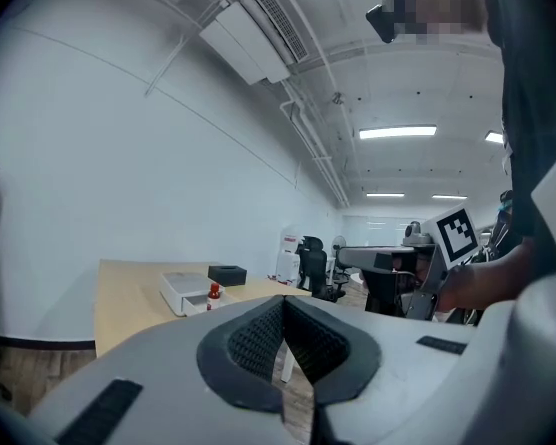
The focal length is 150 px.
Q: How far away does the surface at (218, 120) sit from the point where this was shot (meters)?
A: Approximately 1.36 metres
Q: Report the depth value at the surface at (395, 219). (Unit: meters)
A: Approximately 4.42 metres
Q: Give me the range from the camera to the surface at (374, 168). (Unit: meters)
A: Approximately 4.03 metres
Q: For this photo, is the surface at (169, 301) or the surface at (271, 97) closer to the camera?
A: The surface at (169, 301)
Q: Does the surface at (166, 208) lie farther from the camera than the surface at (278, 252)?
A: Nope
